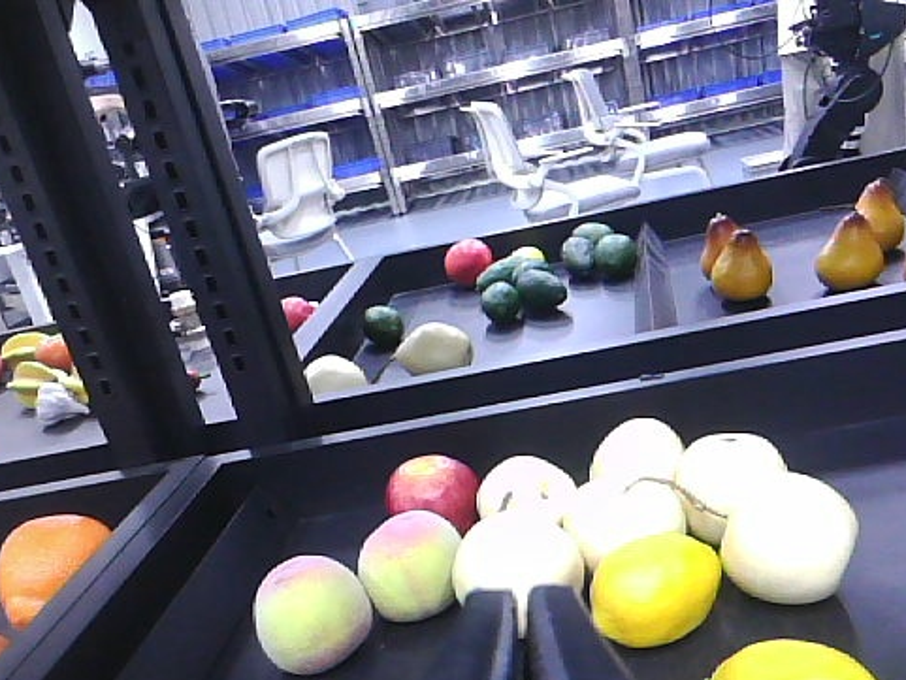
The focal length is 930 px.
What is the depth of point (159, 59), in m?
0.751
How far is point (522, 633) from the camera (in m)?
0.109
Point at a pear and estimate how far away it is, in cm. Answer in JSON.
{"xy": [850, 262], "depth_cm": 109.7}
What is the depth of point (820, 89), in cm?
248.7
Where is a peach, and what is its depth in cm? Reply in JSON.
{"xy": [407, 556], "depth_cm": 64.2}
